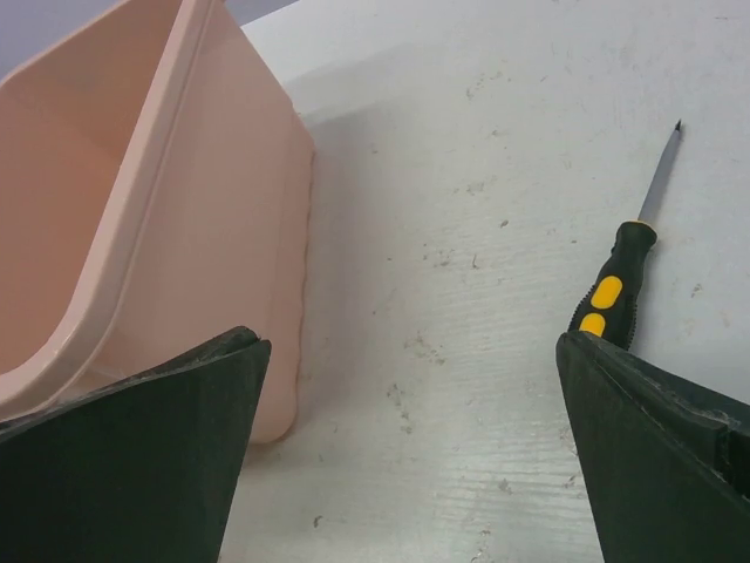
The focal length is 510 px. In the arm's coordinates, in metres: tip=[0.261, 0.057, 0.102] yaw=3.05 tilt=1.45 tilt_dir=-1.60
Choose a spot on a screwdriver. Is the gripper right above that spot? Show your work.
Screwdriver: at (604, 317)
Going straight down, the gripper lands at: (511, 431)
Gap right in the image ≈ 0.050 m
Gap up in the image ≈ 0.035 m
Image right, in the arm's axes = (cos(yaw), sin(yaw)) = (cos(3.05), sin(3.05)) = (-0.996, 0.091)
Image up, in the arm's axes = (-sin(yaw), cos(yaw)) = (-0.091, -0.996)
Move = gap right · image right + gap up · image up = 0.050 · (-0.996, 0.091) + 0.035 · (-0.091, -0.996) = (-0.053, -0.030) m
Target = tip + move = (0.261, 0.057) + (-0.053, -0.030) = (0.208, 0.027) m
Length of the move = √((-0.053)² + (-0.030)²) = 0.061 m
Lined up (within 0.02 m)? 0.061 ≥ 0.02, so no
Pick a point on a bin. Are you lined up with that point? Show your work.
Bin: at (117, 196)
Going straight down, the gripper lands at: (511, 431)
Gap right in the image ≈ -0.105 m
Gap up in the image ≈ 0.066 m
Image right, in the arm's axes = (cos(yaw), sin(yaw)) = (cos(3.05), sin(3.05)) = (-0.996, 0.091)
Image up, in the arm's axes = (-sin(yaw), cos(yaw)) = (-0.091, -0.996)
Move = gap right · image right + gap up · image up = -0.105 · (-0.996, 0.091) + 0.066 · (-0.091, -0.996) = (0.099, -0.075) m
Target = tip + move = (0.261, 0.057) + (0.099, -0.075) = (0.360, -0.018) m
Length of the move = √(0.099² + (-0.075)²) = 0.124 m
Lined up (within 0.02 m)? 0.124 ≥ 0.02, so no
